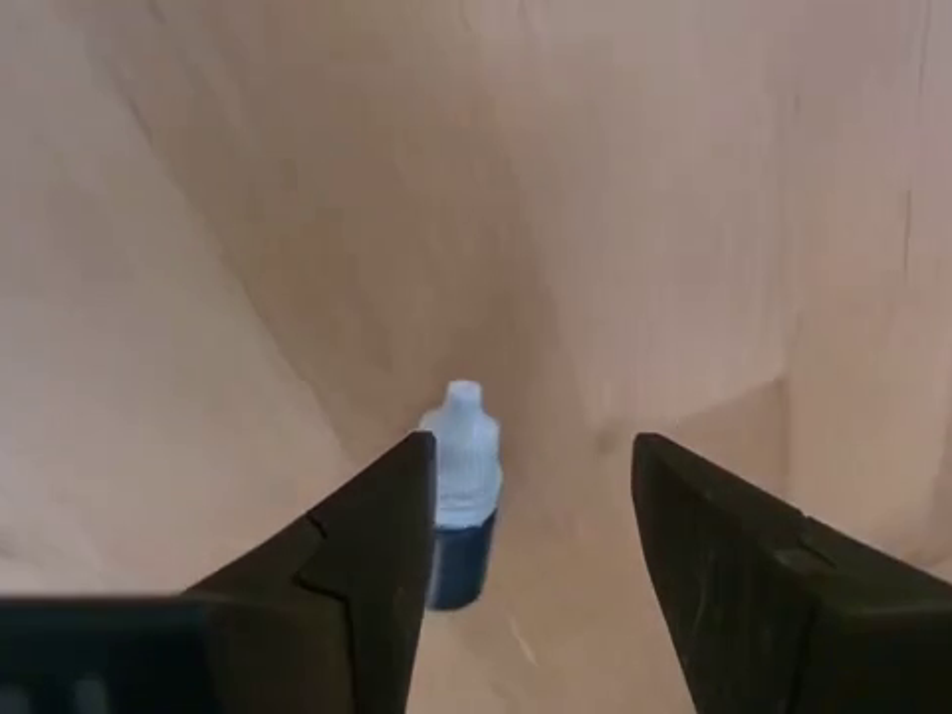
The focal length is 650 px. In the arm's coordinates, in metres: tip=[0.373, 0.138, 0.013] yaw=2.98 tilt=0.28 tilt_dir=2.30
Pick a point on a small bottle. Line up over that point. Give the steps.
Small bottle: pixel (463, 427)
Going straight down, the gripper lands at: (519, 399)
Error right in the picture ~ -0.012 m
Error up in the picture ~ -0.003 m
Picture right, in the arm's axes = (cos(yaw), sin(yaw)) = (cos(2.98), sin(2.98)) = (-0.987, 0.161)
Picture up, in the arm's axes = (-sin(yaw), cos(yaw)) = (-0.161, -0.987)
Move = error right * picture right + error up * picture up = -0.012 * (-0.987, 0.161) + (-0.003) * (-0.161, -0.987) = (0.012, 0.001) m
Goal = tip + move = (0.373, 0.138) + (0.012, 0.001) = (0.385, 0.139) m
Distance to move = sqrt(0.012**2 + 0.001**2) = 0.012 m
Already lined up (within 0.02 m)? 0.012 < 0.02, so yes
